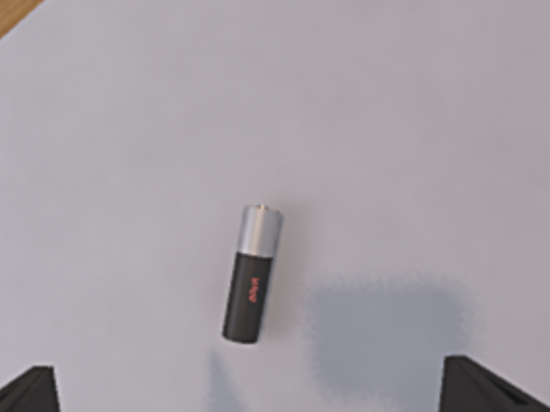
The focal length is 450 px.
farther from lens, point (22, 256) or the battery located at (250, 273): point (22, 256)
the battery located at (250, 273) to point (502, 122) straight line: 5.1 inches
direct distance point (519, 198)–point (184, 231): 6.2 inches
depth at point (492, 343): 8.0 inches
